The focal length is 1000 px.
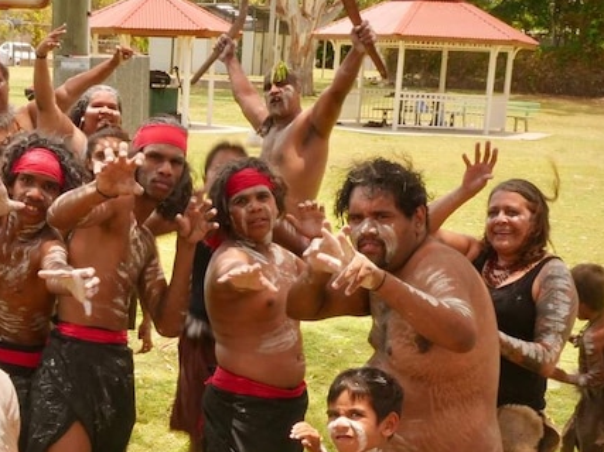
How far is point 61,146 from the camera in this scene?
446cm

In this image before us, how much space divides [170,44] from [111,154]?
1637 inches

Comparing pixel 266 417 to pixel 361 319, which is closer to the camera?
pixel 266 417

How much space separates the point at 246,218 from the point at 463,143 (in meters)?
19.7

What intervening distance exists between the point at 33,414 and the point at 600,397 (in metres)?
2.92

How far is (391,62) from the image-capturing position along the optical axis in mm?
43212

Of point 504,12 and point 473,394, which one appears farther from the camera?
point 504,12

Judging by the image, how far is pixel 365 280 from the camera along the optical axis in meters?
3.37

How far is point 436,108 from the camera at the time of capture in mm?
27589

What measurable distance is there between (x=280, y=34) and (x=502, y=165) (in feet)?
105

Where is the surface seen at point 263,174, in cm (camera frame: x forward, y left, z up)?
(446, 17, 23)

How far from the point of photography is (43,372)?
157 inches

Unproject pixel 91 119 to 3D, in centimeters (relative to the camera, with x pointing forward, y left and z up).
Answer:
(586, 126, 64)

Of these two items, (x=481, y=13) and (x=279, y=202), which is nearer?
(x=279, y=202)

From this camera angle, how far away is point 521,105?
27.7 m

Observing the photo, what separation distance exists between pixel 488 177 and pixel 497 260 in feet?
1.66

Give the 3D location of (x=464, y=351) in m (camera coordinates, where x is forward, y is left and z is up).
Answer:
(3.60, -0.57, -0.44)

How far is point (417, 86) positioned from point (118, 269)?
36198mm

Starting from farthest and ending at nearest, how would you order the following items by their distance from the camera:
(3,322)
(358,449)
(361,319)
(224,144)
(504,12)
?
1. (504,12)
2. (361,319)
3. (224,144)
4. (3,322)
5. (358,449)

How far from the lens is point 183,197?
15.8 feet

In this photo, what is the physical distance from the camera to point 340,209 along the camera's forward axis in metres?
4.21

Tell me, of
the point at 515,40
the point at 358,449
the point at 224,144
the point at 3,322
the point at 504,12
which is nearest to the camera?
the point at 358,449

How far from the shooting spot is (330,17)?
41.2 meters
